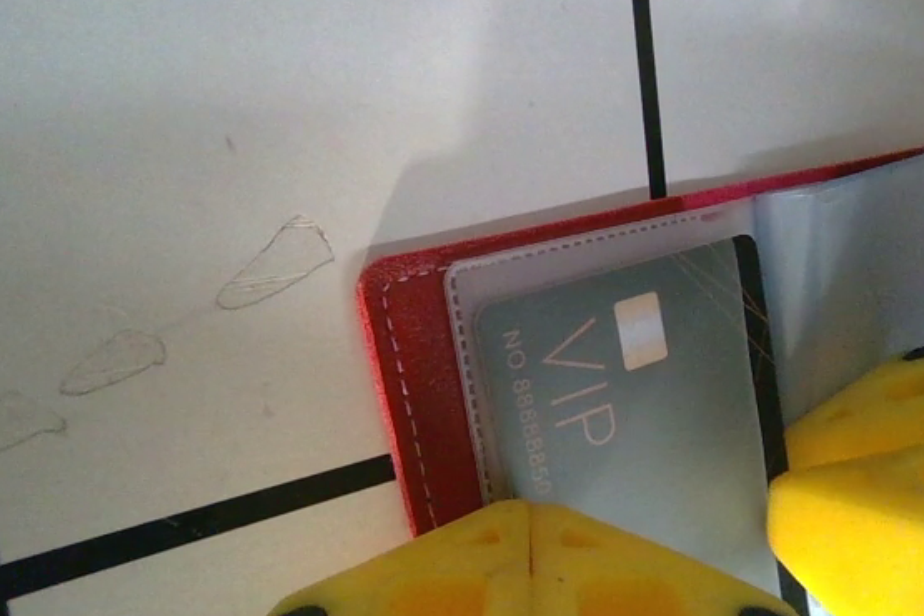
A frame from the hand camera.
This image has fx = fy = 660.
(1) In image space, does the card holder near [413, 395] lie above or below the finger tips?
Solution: Above.
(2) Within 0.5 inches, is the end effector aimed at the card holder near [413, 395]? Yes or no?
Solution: No.
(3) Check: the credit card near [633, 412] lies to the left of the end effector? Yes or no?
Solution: No.
